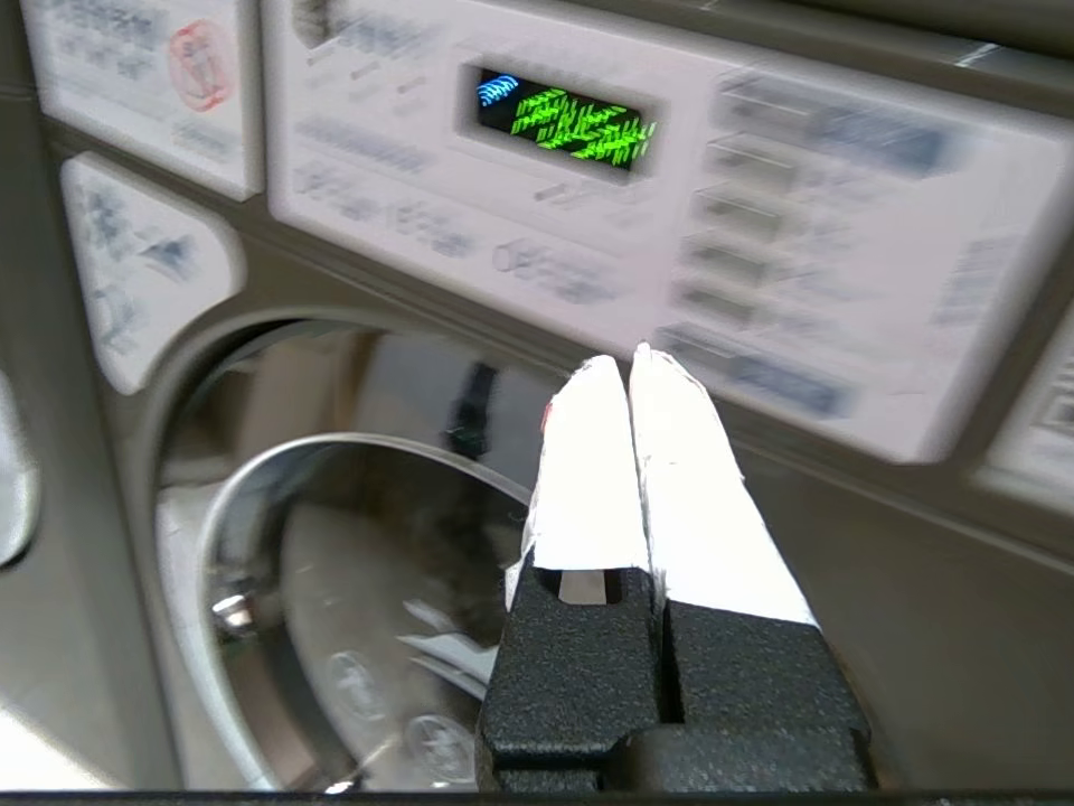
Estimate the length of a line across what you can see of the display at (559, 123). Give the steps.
True size ≈ 2.1 cm
Endpoints: (552, 152), (569, 89)
Size in the image = √((569 - 552)² + (152 - 89)²) = 65 px
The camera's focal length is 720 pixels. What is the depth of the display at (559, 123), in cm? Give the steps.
Distance from the camera = focal length · true size / size in the image = 720 · 2.1 / 65 = 23.3 cm
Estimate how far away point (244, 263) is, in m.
0.360
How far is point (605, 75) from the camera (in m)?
0.229
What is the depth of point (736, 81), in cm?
21.1
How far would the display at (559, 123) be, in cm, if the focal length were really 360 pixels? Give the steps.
Distance from the camera = focal length · true size / size in the image = 360 · 2.1 / 65 = 11.6 cm
